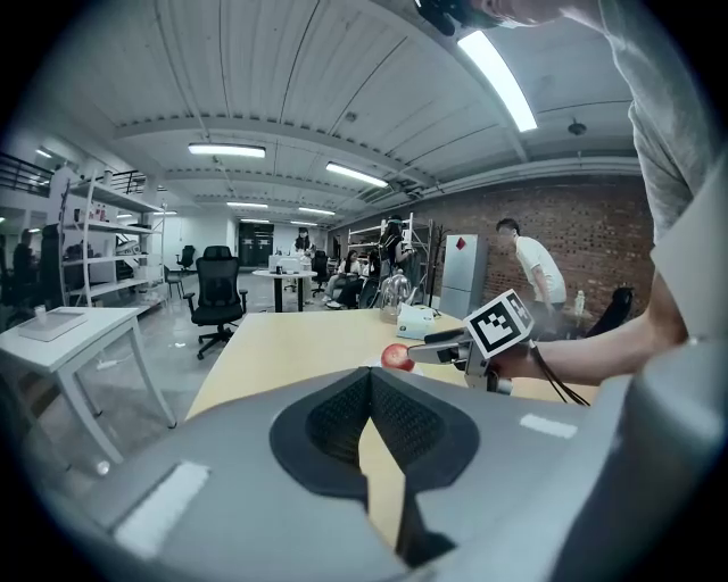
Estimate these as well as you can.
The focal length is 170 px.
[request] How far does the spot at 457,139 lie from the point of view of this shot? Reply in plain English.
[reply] The range from the camera to the spot at 457,139 is 1.76 m.
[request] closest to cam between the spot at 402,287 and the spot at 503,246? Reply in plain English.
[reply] From the camera's viewpoint, the closer of the spot at 402,287 and the spot at 503,246 is the spot at 402,287.
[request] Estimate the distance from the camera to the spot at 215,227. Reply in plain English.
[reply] The camera sees the spot at 215,227 at a depth of 3.86 m.
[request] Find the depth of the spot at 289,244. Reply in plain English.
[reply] Looking through the camera, the spot at 289,244 is about 5.02 m away.
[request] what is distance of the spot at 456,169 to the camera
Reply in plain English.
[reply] The z-distance from the camera to the spot at 456,169 is 2.54 m.
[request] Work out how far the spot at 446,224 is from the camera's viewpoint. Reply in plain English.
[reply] The distance from the camera to the spot at 446,224 is 3.10 m.
